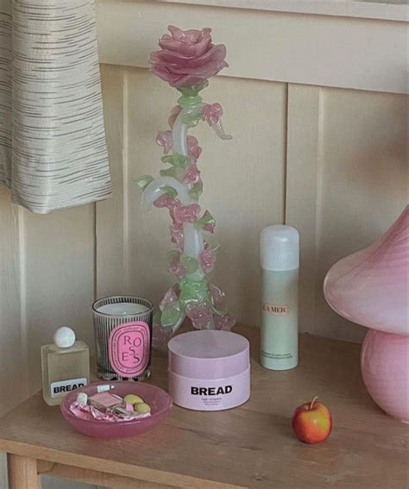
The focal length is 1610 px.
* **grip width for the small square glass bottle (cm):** 6
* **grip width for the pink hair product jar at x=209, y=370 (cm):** 9
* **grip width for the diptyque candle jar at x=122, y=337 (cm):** 7
